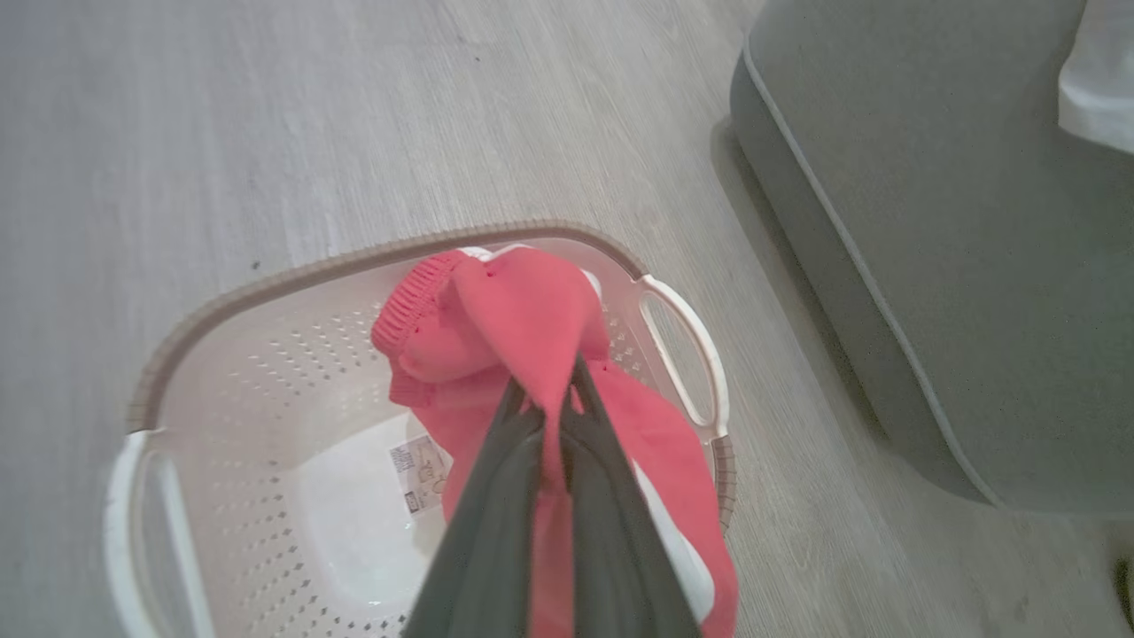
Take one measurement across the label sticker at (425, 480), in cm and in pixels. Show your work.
Physical span ~ 5.6 cm
Opposite edges: (412, 439), (434, 507)
Span in pixels = sqrt((434 - 412)**2 + (507 - 439)**2) = 71 px
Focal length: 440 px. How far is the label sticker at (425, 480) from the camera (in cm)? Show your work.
Depth = focal length * physical span / span in pixels = 440 * 5.6 / 71 = 34.7 cm
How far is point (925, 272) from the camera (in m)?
0.37
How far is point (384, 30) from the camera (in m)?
0.50
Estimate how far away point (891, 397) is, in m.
0.43
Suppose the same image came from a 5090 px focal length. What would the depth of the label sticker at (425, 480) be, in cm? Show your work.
Depth = focal length * physical span / span in pixels = 5090 * 5.6 / 71 = 401.5 cm
